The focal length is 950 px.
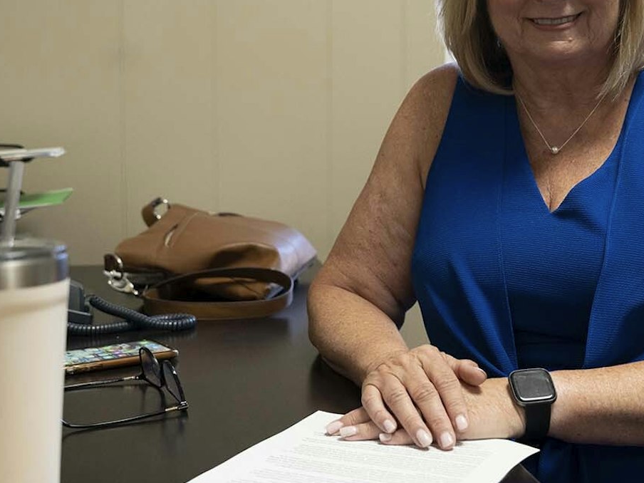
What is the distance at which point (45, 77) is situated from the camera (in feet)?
7.08

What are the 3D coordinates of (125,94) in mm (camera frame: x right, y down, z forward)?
(-441, -333, 2181)

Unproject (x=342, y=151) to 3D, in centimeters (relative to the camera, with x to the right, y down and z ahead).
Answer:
(5, -21, 225)

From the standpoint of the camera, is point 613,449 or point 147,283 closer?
point 613,449

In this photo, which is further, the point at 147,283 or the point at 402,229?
the point at 147,283

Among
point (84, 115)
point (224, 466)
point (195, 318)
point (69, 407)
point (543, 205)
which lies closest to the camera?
point (224, 466)

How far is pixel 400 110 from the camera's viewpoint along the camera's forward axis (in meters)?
1.50

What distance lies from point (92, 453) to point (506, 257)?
1.99 feet

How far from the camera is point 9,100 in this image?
7.08 ft

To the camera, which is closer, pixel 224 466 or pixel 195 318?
pixel 224 466

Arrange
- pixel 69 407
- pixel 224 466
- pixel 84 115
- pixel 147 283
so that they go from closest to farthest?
pixel 224 466 → pixel 69 407 → pixel 147 283 → pixel 84 115

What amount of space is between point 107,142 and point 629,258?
1352mm

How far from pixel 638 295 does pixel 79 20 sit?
1459mm

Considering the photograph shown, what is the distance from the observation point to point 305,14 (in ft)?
7.22

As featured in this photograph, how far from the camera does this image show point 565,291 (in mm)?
1218

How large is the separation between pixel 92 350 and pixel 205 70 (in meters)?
1.09

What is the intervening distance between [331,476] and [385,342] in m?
0.38

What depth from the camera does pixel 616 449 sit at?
1146 mm

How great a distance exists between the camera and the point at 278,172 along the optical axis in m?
2.24

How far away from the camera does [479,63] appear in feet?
4.83

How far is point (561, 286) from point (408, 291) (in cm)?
27

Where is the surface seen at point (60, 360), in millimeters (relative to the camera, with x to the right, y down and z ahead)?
(-145, 66, 549)

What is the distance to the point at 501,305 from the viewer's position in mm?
1253
